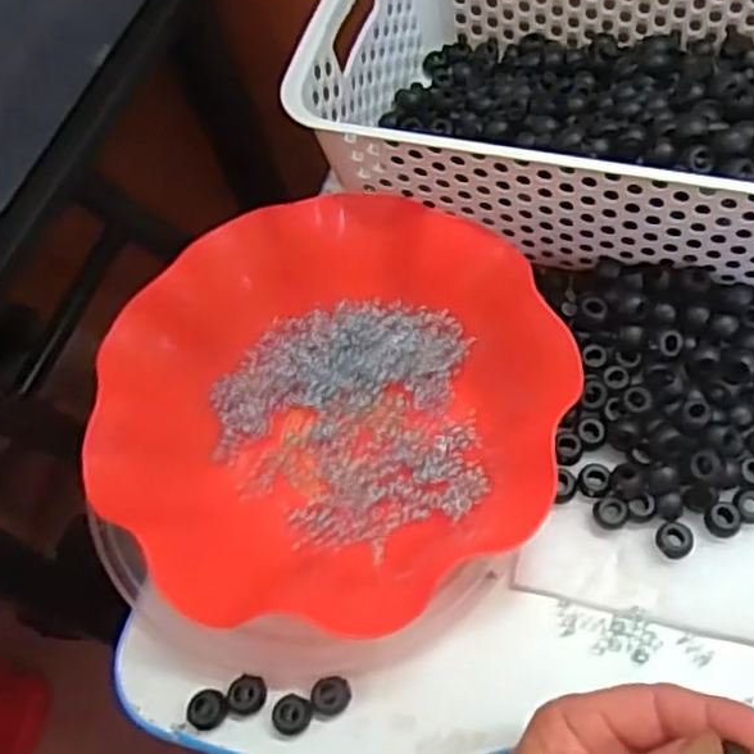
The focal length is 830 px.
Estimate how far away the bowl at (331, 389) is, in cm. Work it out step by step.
Endpoints: (93, 402), (576, 402)
Real size ≈ 24.7 cm
Size in the image = 576 - 93 = 483 px
Depth = focal length * real size / size in the image = 830 * 24.7 / 483 = 42.4 cm
